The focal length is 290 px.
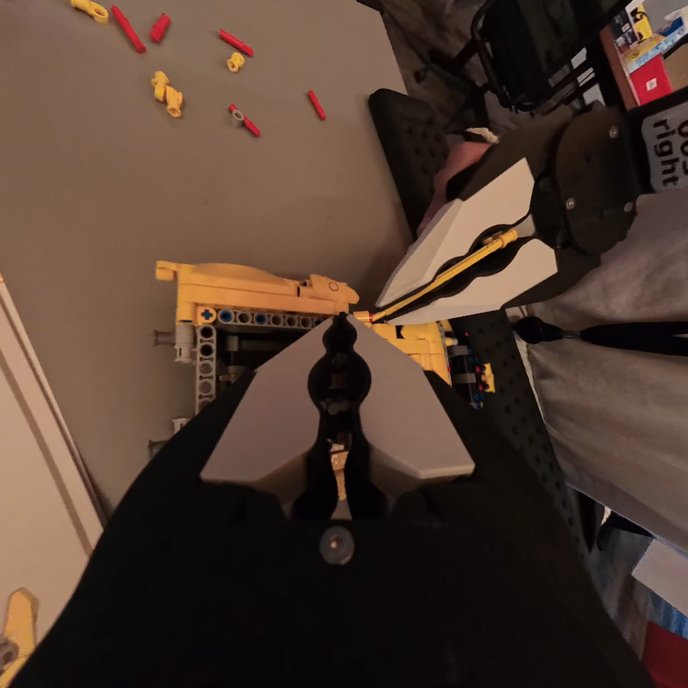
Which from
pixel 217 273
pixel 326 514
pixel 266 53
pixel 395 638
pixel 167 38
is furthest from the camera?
pixel 266 53

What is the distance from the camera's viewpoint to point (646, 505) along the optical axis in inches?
10.43

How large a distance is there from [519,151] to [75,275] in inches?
8.76

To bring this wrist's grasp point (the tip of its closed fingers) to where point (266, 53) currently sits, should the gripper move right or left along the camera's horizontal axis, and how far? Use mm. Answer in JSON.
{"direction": "left", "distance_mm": 62}

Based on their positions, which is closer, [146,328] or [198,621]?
[198,621]

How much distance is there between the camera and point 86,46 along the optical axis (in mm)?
159

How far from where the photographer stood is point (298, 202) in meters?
0.221

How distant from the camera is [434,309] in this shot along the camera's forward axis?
0.482ft

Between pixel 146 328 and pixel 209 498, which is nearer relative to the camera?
pixel 209 498

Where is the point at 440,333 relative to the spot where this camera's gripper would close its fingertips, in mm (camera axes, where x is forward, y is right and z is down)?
(29, 61, 8)

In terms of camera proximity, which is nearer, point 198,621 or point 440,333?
point 198,621

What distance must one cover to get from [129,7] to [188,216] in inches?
5.35

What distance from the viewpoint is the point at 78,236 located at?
14.1 cm

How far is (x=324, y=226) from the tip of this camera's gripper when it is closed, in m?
0.112

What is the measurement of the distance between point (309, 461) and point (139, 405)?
4.62 inches

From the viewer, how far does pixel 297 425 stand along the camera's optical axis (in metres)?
0.076

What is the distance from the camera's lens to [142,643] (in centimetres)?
4.0

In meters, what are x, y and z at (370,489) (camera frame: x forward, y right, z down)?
(0.170, 0.015, 0.085)

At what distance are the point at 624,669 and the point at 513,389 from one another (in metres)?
0.299

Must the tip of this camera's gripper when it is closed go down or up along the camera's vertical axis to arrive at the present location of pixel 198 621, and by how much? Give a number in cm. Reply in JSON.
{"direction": "down", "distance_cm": 5.4}

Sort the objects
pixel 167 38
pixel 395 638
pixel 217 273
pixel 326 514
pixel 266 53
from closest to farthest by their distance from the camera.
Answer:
pixel 395 638, pixel 217 273, pixel 326 514, pixel 167 38, pixel 266 53

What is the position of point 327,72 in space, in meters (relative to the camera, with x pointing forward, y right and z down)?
(0.268, -0.015, -0.252)

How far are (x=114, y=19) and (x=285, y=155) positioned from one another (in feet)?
0.375

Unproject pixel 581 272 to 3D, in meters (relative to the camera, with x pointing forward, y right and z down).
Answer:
(0.167, 0.137, -0.041)

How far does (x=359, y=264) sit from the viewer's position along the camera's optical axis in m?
0.244

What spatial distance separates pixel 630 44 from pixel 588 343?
2036mm

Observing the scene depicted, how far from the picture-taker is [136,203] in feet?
0.518
